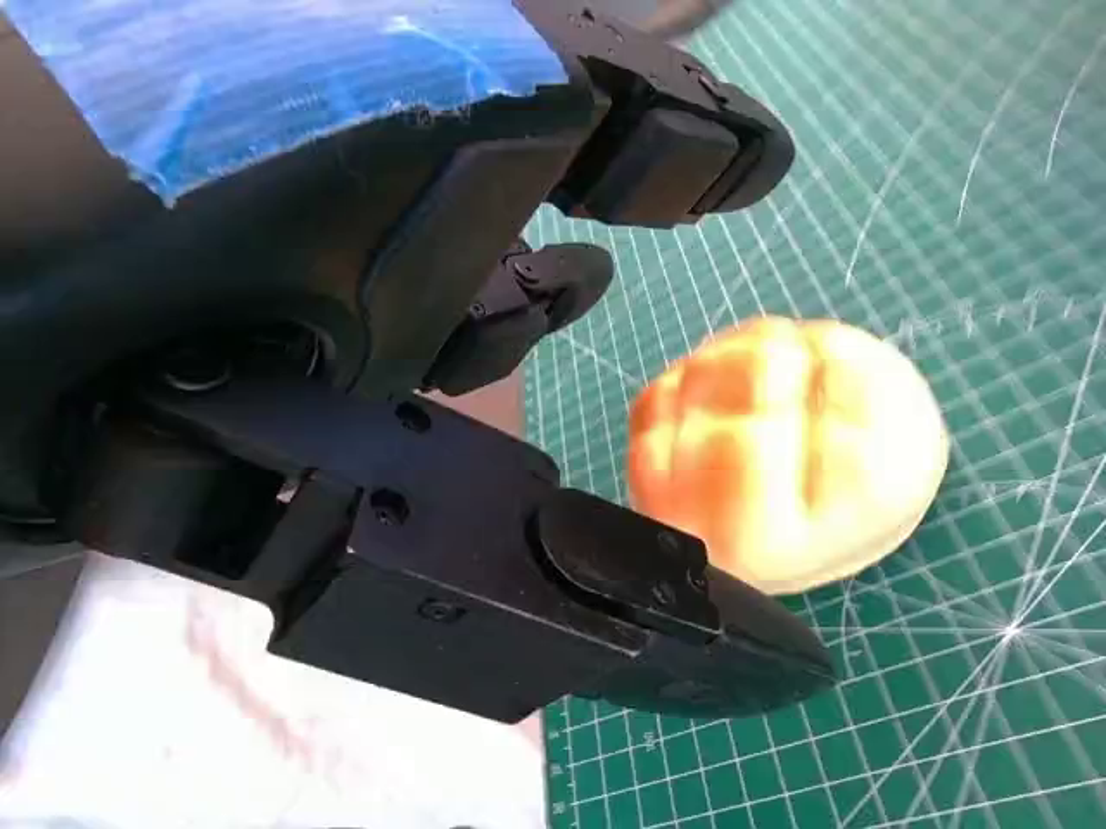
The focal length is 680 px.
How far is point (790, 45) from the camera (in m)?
0.298
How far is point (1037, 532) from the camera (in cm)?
14.7
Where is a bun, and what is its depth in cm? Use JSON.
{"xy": [790, 455], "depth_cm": 15.0}
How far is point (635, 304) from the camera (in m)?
0.272
